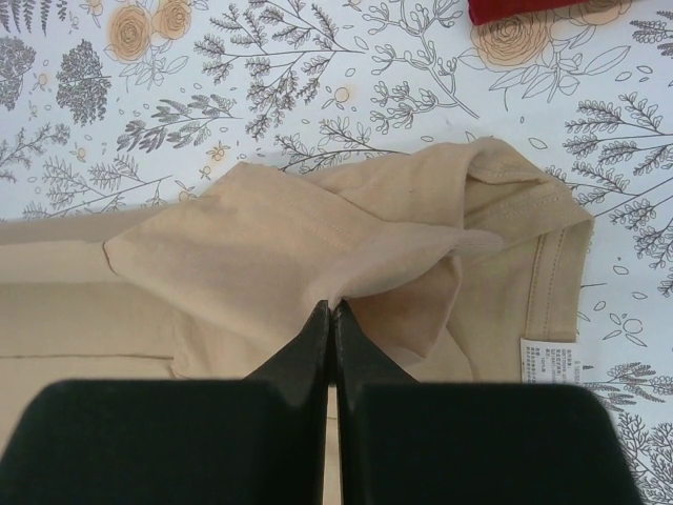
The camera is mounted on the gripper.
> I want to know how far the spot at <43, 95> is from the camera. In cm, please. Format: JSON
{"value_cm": 33.7}
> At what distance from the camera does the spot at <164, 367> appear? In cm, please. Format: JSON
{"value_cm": 30.9}
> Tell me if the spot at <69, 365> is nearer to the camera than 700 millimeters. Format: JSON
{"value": true}
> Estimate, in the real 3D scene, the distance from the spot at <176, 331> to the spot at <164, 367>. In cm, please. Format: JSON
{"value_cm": 4.2}
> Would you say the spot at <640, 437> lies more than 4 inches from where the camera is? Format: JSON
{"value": true}
